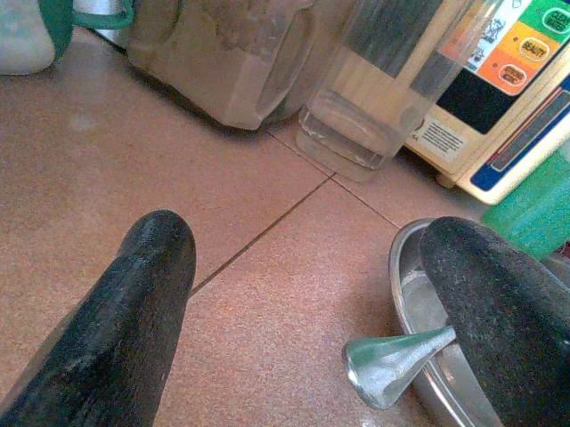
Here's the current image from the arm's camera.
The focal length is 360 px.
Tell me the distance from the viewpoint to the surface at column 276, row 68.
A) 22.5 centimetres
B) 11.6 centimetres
A
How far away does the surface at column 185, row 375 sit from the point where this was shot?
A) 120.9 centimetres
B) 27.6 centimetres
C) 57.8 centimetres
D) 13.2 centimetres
D
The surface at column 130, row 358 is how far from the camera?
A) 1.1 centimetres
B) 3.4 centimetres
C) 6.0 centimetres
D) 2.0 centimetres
C
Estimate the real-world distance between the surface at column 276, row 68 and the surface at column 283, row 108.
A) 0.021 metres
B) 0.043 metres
B
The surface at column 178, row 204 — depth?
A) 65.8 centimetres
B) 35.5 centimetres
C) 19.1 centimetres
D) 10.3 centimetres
C
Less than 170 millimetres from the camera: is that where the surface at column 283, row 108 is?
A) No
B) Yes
A
